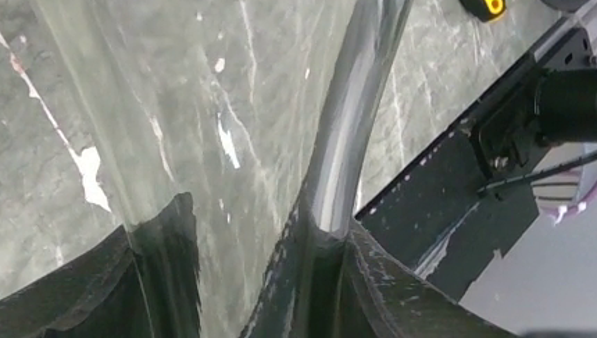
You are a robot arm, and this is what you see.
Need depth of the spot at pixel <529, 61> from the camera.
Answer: 53.0 cm
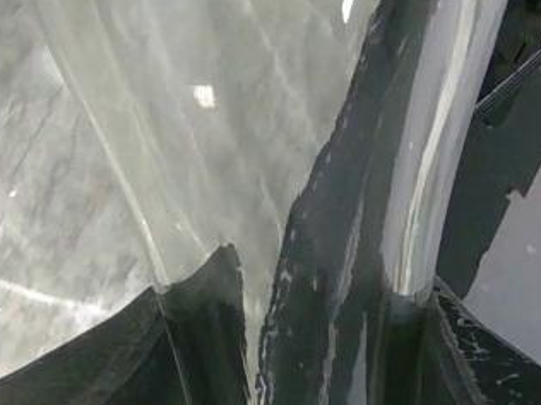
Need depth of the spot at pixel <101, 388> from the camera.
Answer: 8.3 cm
